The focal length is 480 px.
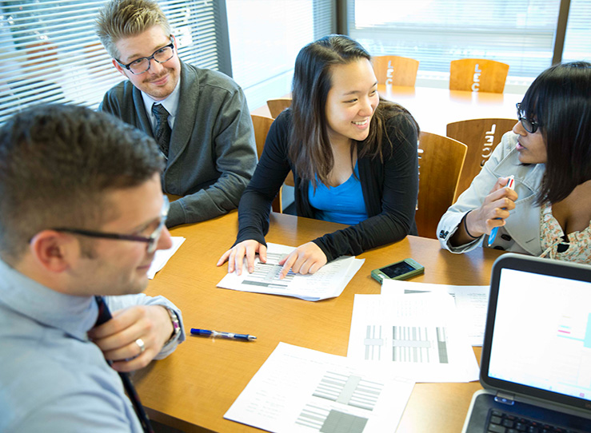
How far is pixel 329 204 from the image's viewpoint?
5.84 feet

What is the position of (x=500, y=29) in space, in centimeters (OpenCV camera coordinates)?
(180, -165, 421)

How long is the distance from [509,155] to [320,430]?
1024 millimetres

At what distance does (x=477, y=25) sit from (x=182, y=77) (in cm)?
336

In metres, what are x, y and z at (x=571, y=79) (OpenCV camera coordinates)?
(0.72, -0.36, 1.25)

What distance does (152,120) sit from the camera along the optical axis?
202 cm

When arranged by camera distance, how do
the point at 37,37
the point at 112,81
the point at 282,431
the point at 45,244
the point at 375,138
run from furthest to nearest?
the point at 112,81, the point at 37,37, the point at 375,138, the point at 282,431, the point at 45,244

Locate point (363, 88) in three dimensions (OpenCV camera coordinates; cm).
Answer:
(22, -41, 153)

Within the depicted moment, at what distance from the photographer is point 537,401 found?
0.91 m

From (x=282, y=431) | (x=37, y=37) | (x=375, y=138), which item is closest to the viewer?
(x=282, y=431)

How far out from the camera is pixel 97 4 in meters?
2.40

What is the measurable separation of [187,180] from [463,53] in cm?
345

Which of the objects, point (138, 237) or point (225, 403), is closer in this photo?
point (138, 237)

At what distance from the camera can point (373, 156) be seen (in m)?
1.62

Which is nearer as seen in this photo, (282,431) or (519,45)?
(282,431)

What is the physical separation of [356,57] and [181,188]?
35.4 inches

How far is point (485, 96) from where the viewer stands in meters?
3.27

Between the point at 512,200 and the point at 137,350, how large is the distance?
1.02 metres

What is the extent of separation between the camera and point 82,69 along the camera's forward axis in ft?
7.77

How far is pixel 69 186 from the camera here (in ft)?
2.09

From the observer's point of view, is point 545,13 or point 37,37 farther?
point 545,13

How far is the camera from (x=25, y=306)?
2.26 feet

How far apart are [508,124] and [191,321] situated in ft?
5.36
